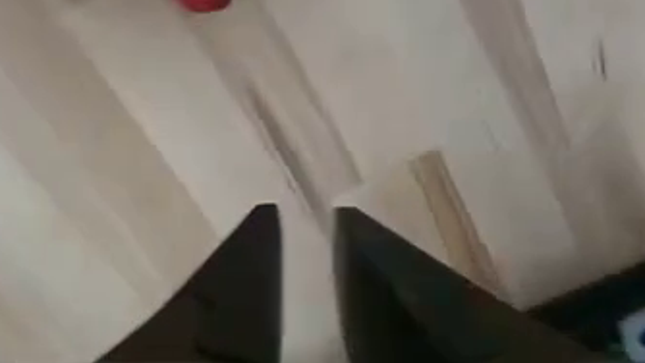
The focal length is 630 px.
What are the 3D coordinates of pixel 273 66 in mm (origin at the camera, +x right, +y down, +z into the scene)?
(-17, -39, 208)

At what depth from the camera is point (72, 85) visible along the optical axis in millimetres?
202

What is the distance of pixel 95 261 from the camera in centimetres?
24.2

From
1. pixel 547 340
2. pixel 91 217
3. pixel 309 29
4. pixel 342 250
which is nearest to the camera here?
pixel 547 340

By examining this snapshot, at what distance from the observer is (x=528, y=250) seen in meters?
0.27

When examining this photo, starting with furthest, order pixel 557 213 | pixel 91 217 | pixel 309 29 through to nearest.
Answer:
pixel 557 213, pixel 91 217, pixel 309 29

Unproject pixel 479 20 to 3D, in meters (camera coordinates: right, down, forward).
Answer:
(0.051, -0.053, 0.209)

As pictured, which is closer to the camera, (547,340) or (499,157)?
(547,340)

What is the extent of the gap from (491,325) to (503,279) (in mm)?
213

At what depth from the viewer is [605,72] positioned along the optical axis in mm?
226

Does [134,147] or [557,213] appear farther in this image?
[557,213]

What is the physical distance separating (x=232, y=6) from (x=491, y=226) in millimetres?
134

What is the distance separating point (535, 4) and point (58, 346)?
0.23 metres

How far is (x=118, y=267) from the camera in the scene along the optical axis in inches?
9.66

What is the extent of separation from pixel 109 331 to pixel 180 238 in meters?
0.06

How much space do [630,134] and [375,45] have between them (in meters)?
0.10

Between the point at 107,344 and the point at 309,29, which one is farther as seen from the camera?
the point at 107,344

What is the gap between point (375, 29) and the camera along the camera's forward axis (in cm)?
20.6

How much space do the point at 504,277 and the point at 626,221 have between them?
0.05 m

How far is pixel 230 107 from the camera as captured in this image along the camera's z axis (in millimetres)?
214

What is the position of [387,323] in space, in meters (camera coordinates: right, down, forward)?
(0.008, 0.017, 0.080)

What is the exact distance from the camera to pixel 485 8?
0.21 metres

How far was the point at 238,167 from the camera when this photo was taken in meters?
0.23
